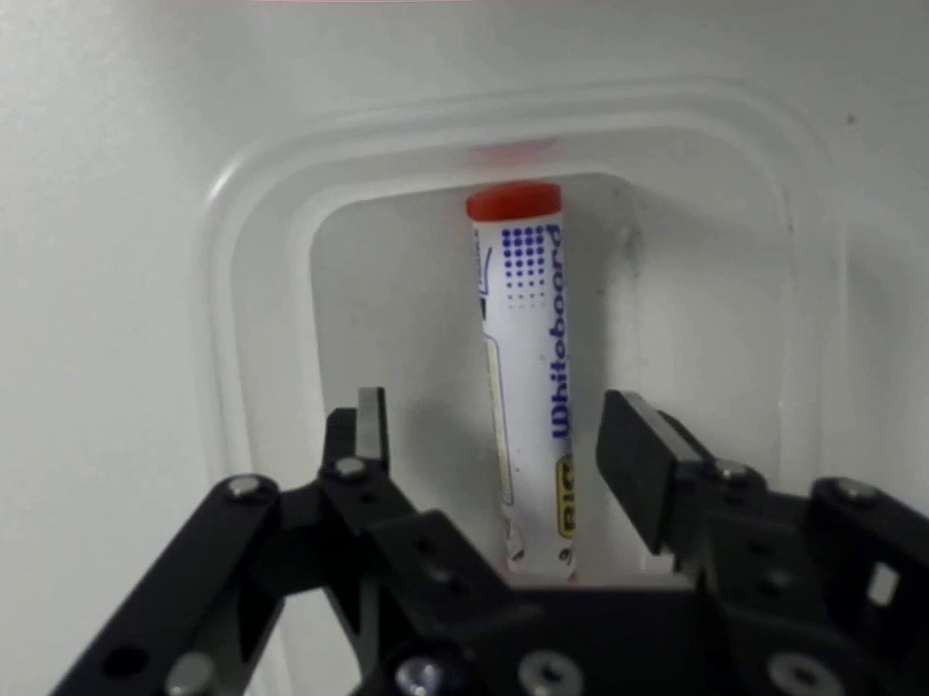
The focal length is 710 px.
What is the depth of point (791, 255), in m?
0.173
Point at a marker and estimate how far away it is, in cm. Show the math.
Pixel: (529, 366)
Edges: (489, 384), (569, 380)
Size in pixels = sqrt((569 - 489)^2 + (384 - 380)^2) = 80 px
Physical size: about 1.8 cm
Depth = focal length * physical size / size in pixels = 710 * 1.8 / 80 = 16.0 cm
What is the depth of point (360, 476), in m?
0.124
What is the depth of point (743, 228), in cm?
17.2
